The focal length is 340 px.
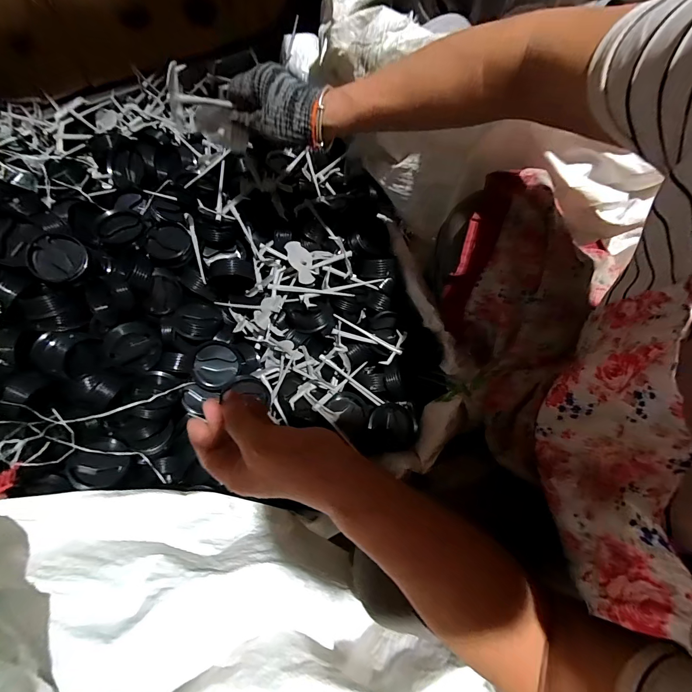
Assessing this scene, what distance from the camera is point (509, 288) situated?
0.367m

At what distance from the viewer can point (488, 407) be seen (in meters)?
0.462

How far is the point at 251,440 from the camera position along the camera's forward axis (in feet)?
0.797

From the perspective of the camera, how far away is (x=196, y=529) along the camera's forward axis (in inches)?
15.09

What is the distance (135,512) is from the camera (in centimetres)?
38.0

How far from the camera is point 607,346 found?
0.785ft

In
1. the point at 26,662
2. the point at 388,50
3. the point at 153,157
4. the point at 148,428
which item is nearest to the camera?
the point at 26,662

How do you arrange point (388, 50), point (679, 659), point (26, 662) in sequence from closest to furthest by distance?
point (679, 659) < point (26, 662) < point (388, 50)

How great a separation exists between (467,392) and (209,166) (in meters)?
0.544

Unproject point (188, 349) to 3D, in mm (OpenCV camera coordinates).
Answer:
(-243, 5, 523)

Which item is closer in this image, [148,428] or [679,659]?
[679,659]

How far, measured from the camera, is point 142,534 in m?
0.376

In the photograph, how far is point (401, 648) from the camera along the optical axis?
1.073 ft

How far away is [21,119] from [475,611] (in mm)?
962

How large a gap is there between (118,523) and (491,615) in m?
0.380

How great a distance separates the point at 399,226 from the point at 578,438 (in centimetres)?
43.6

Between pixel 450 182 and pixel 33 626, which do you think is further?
pixel 450 182

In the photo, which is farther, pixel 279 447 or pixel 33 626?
pixel 33 626

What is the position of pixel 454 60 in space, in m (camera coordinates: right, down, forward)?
(0.095, -0.251, 0.297)

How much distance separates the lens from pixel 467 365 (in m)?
0.531

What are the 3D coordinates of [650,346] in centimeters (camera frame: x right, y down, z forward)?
(18.6, 0.0, 20.7)

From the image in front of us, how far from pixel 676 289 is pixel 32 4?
1002 mm

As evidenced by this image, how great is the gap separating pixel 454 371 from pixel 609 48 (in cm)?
39.6
